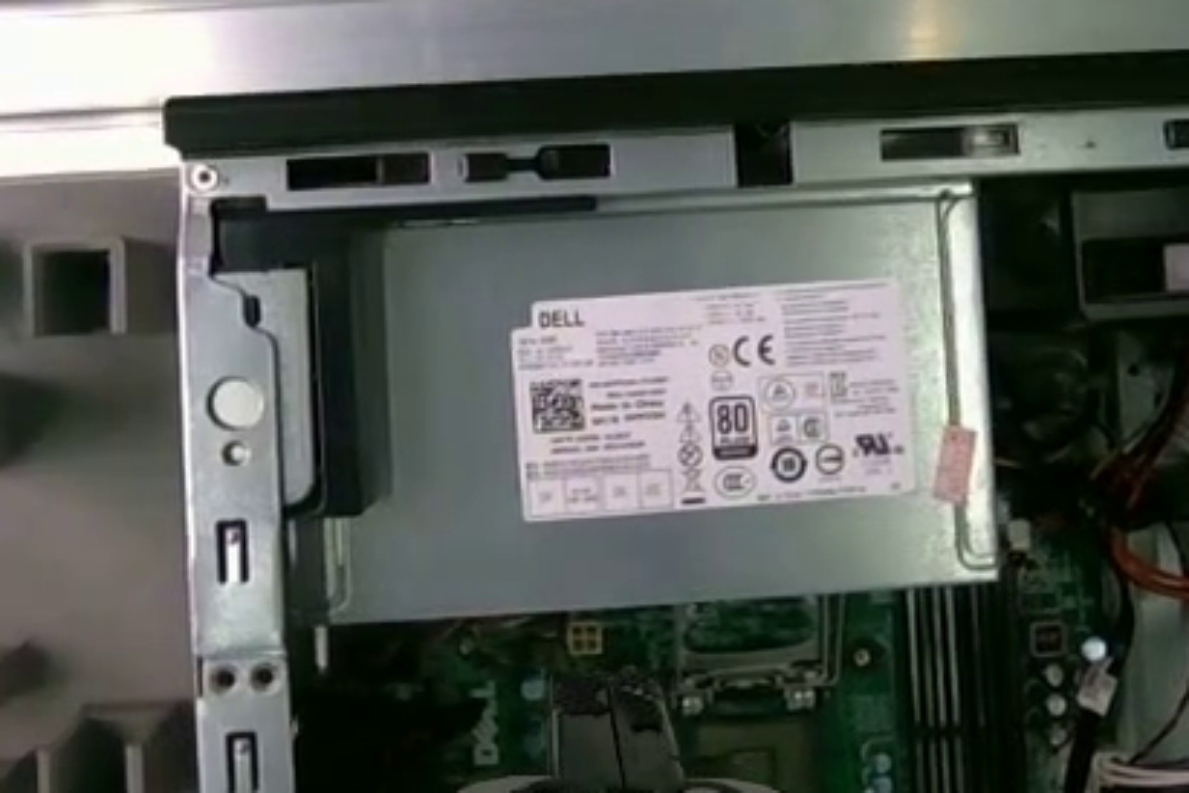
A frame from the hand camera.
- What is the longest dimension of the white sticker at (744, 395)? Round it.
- 3 inches
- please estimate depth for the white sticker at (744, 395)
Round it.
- 9 inches
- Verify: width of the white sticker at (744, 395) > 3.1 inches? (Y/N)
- N
